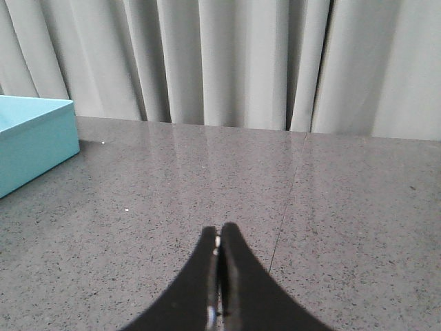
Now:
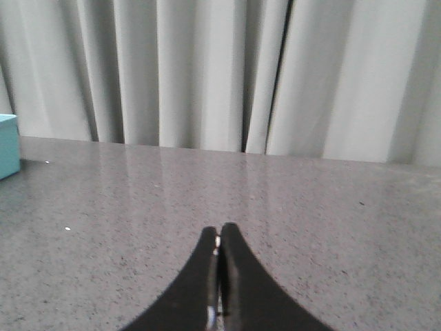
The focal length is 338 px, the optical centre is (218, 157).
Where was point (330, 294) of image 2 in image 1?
[376, 283]
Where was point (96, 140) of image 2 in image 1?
[145, 119]
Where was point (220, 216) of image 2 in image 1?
[265, 200]
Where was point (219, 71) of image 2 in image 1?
[264, 49]
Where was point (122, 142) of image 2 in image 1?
[169, 121]
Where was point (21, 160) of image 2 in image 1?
[79, 141]
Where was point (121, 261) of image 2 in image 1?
[176, 243]
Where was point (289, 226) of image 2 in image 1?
[336, 212]
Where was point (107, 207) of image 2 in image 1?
[160, 189]
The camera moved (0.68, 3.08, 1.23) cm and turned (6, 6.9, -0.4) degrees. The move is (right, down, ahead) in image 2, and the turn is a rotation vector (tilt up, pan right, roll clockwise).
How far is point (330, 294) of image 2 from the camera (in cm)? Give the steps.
In image 1: (376, 283)
Lens distortion: small
Corrected for the turn = (376, 283) rotated by (-6, -6.9, 0.4) degrees = (334, 319)
Shift in y = 319 − 294 = 25 px
Pixels from centre = 319 − 157 = 162 px
Depth = (focal length × move down − pixels from centre × move ahead) ÷ shift = (338 × 3.08 − 162 × 1.23) ÷ 25 = (1041.04 − 199.26) ÷ 25 = 841.78 ÷ 25 = 33.7 cm
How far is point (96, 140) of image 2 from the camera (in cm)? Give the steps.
In image 1: (145, 119)
Lens distortion: small
Corrected for the turn = (145, 119) rotated by (-6, -6.9, 0.4) degrees = (102, 153)
Shift in y = 153 − 140 = 13 px
Pixels from centre = 153 − 157 = -4 px
Depth = (focal length × move down − pixels from centre × move ahead) ÷ shift = (338 × 3.08 − (-4) × 1.23) ÷ 13 = (1041.04 − (-4.92)) ÷ 13 = 1045.96 ÷ 13 = 80.5 cm
